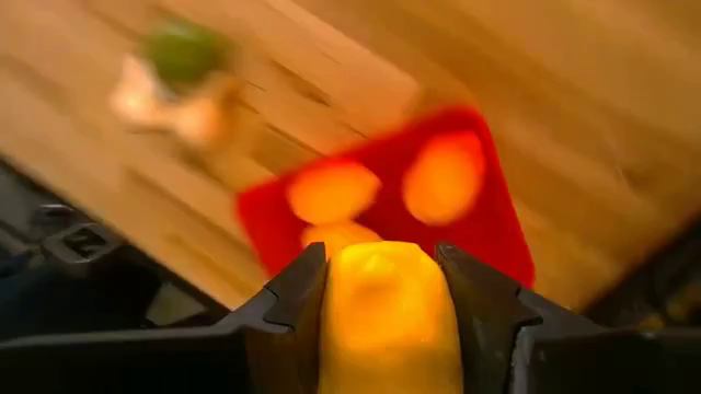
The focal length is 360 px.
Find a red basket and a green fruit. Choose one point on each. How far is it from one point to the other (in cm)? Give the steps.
Red basket: at (485, 233), depth ≈ 24.4 cm
Green fruit: at (183, 48), depth ≈ 26.0 cm
Difference in the image plane ≈ 25.6 cm
Depth difference = 26.0 − 24.4 = 1.6 cm
Distance = √(difference in the image plane² + depth difference²) = √(25.6² + 1.6²) = 25.6 cm
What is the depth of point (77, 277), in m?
0.38
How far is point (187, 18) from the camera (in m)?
0.29
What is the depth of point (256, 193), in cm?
25.9
